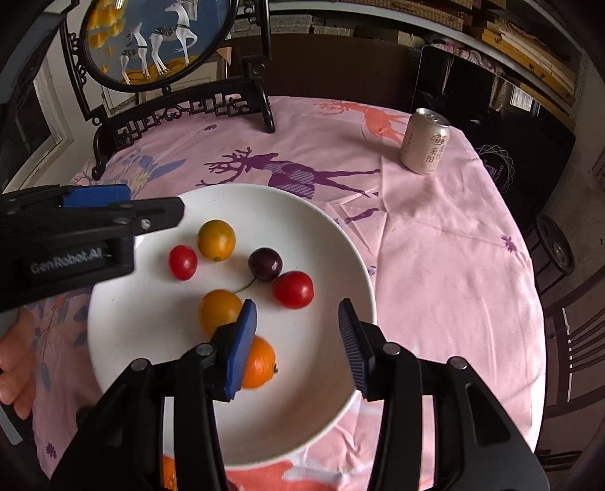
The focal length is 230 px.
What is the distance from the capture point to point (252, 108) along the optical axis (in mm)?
390

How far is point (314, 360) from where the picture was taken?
16.0 cm

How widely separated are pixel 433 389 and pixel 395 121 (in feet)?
1.603

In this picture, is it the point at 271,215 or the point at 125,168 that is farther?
the point at 125,168

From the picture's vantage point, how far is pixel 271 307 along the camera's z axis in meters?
0.186

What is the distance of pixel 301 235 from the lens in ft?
0.698

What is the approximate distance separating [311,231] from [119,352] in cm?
21.4

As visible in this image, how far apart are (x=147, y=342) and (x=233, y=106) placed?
415mm

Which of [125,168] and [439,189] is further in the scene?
[125,168]

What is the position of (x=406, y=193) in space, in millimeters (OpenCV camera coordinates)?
(137, -68, 271)

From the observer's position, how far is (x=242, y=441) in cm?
11.6

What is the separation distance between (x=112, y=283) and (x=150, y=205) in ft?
0.471

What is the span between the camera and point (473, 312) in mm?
176

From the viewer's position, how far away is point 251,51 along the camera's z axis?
0.776 m

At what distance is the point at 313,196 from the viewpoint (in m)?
0.260

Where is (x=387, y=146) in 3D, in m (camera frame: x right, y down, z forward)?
(0.144, -0.165, 0.339)

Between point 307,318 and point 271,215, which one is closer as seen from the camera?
point 307,318

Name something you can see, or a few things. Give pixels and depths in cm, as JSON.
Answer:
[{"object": "orange fruit", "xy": [261, 362], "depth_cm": 12.9}, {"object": "white plate", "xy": [151, 332], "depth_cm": 16.8}, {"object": "beige drink can", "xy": [425, 141], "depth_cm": 25.8}, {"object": "dark cherry", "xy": [266, 263], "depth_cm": 18.3}]
